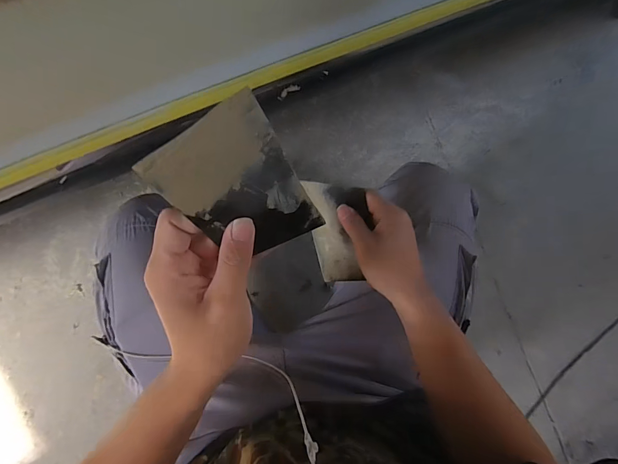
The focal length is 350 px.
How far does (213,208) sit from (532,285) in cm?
84.7

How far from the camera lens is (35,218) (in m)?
0.719

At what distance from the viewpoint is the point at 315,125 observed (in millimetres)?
804

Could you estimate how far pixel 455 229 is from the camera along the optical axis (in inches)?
19.28

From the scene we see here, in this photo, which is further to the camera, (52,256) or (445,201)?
(52,256)

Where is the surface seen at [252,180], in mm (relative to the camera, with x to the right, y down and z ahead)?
(-36, -33, 225)

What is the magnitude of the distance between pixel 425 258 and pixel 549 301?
21.55 inches

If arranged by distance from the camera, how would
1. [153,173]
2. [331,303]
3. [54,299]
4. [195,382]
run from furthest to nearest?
[54,299], [331,303], [195,382], [153,173]

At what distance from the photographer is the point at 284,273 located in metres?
0.797

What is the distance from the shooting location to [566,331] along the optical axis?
33.72 inches

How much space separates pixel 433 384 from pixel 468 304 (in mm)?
164

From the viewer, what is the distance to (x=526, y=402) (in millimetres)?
860

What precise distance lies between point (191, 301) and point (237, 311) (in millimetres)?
31

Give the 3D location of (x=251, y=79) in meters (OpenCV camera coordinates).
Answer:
(-0.057, -0.152, 0.348)

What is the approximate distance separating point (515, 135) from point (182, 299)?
90.9 centimetres

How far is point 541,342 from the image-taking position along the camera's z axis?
0.846m

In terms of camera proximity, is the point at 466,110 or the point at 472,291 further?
the point at 466,110

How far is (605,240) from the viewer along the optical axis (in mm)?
847

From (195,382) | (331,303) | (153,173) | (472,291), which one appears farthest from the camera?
(331,303)

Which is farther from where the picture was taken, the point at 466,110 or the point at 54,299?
the point at 466,110

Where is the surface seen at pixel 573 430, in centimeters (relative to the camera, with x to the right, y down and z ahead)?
(66.3, 49.6, 87.7)

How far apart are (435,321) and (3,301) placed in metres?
0.832

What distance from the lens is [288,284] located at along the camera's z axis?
31.45 inches
